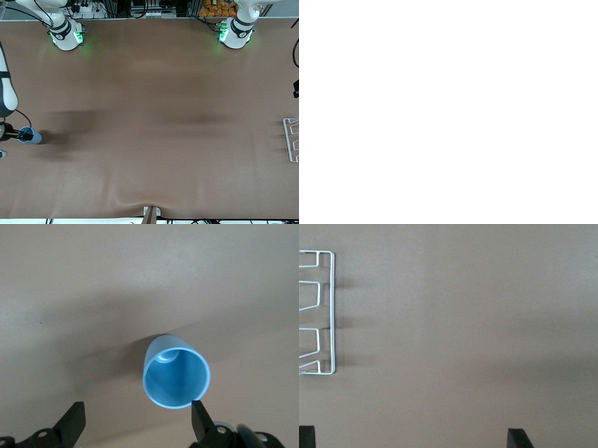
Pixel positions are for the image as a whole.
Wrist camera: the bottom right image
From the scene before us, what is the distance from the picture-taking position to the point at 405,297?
587 mm

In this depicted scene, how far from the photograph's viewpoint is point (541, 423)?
2.004 ft

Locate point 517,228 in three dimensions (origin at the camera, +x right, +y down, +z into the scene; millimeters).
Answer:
(121, -190, 571)

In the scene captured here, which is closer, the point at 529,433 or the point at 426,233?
the point at 426,233

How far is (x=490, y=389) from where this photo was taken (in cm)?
60.4

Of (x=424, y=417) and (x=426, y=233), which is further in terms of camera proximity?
(x=424, y=417)

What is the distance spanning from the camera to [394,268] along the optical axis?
1.907 ft

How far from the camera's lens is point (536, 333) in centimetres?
59.2

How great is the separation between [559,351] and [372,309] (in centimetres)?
34.9

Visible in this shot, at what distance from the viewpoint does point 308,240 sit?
577 millimetres

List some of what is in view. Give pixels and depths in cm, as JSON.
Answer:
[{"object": "rack", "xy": [299, 314], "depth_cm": 59.2}]

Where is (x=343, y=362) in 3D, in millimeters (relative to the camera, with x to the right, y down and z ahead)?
(-198, 51, 602)

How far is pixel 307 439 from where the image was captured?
0.459 ft

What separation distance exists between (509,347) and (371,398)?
274mm

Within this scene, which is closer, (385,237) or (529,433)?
(385,237)

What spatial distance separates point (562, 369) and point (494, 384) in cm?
12.5

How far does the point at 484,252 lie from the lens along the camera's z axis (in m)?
0.577

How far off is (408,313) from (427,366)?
0.103 m
